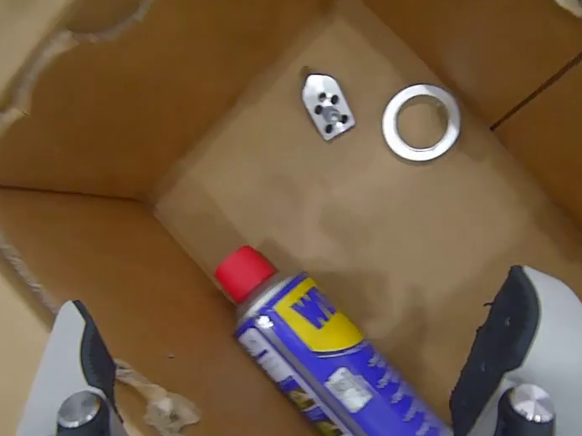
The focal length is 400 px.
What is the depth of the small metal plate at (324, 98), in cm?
25.8
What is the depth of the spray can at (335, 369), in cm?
24.7
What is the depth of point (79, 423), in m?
0.077
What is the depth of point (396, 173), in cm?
28.0
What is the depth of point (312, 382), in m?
0.237
